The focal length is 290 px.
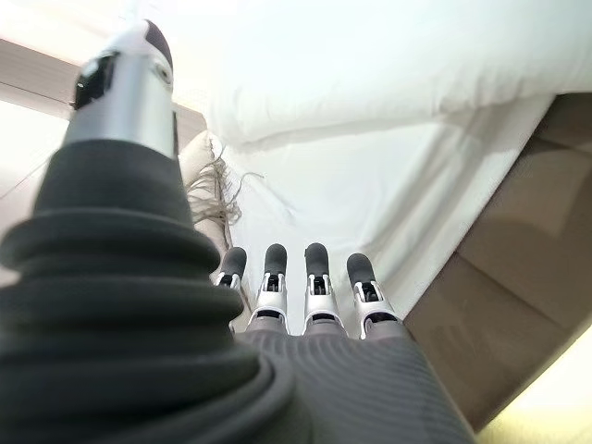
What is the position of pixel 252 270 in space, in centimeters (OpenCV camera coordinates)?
(-6.0, 16.3, 71.1)

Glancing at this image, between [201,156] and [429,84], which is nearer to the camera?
[429,84]

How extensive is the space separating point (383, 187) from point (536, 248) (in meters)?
0.21

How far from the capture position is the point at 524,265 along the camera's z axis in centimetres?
39.9

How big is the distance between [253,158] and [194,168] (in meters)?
0.56

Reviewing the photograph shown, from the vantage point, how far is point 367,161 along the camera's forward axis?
48.2 centimetres

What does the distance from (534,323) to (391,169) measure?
267 mm

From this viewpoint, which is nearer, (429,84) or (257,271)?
(429,84)

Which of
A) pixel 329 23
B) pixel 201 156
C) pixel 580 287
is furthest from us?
pixel 201 156

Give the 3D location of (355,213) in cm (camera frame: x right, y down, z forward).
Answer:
(12.9, 1.4, 47.4)

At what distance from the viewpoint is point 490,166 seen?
42.5 cm

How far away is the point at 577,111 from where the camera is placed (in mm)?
381

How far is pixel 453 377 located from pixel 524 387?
0.269 ft

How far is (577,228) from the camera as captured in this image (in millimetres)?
367

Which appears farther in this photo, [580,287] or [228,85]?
[228,85]

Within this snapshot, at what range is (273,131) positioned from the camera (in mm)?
728

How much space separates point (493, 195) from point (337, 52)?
1.079ft

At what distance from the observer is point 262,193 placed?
2.634ft

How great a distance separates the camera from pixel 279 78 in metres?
0.61

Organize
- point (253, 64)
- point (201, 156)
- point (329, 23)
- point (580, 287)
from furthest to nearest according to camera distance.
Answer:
point (201, 156)
point (253, 64)
point (329, 23)
point (580, 287)

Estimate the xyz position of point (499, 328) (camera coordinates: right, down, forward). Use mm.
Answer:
(305, 172, 408)

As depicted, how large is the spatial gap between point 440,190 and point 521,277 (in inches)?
5.98

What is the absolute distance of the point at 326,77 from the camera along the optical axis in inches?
19.50
